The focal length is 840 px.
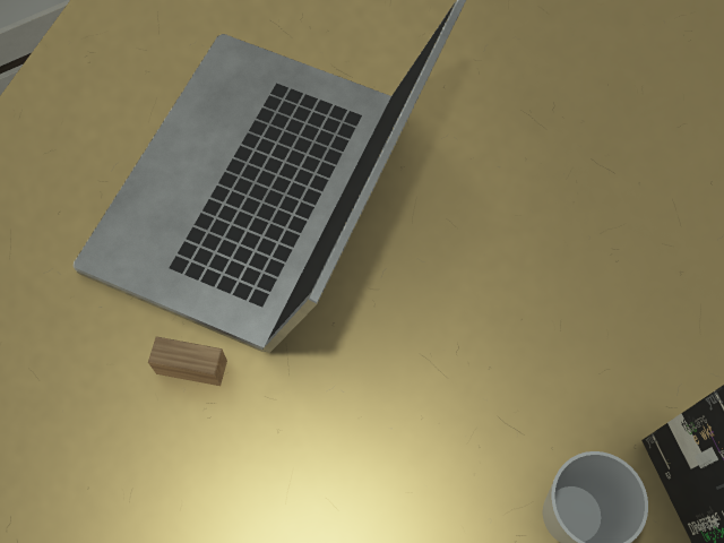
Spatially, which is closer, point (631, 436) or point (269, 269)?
point (631, 436)

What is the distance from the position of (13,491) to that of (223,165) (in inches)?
15.82

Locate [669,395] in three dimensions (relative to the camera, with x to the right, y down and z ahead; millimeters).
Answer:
(319, 129, 862)

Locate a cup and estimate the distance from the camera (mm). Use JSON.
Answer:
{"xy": [595, 501], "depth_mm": 814}

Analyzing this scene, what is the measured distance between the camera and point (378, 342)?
2.890ft

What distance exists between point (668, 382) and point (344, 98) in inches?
19.02

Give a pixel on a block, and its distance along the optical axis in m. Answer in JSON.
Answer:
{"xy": [188, 361], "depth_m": 0.826}

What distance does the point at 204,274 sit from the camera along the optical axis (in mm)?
896

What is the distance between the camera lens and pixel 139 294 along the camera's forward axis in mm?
886

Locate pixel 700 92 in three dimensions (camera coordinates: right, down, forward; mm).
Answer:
(415, -220, 1016)

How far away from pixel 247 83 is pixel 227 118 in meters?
0.053

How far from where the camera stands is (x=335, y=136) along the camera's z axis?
96.8 cm

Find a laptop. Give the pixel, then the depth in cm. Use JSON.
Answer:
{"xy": [251, 189], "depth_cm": 93.9}

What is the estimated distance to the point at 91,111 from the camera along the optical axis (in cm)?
99.1

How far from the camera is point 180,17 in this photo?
3.441 ft

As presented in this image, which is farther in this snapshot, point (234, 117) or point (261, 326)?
point (234, 117)

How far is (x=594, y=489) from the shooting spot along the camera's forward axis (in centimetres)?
80.4

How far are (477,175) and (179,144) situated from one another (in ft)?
1.132

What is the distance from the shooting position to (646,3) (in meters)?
1.070
